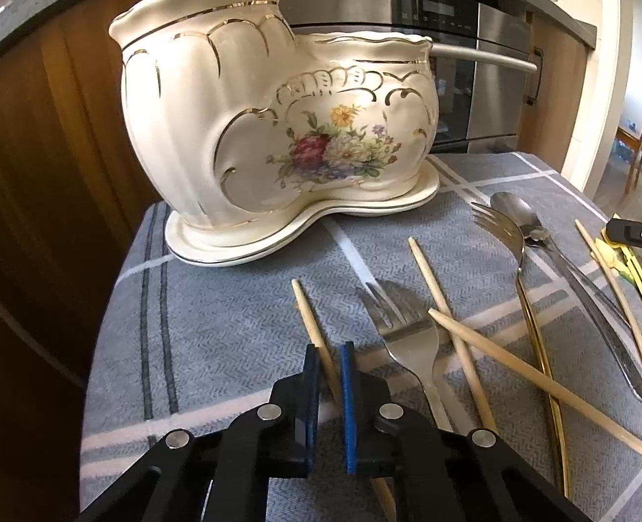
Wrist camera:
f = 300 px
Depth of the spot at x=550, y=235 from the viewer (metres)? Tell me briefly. Estimated at 0.175 m.
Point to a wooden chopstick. x=312, y=319
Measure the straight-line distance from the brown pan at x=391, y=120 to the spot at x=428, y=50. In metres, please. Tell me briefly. The camera can't see the brown pan from here.
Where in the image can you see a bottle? I don't see the bottle anywhere in the frame.
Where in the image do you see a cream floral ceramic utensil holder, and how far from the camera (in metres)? x=282, y=124, 0.117 m
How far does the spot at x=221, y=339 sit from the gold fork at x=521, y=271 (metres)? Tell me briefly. Close to 0.175 m.
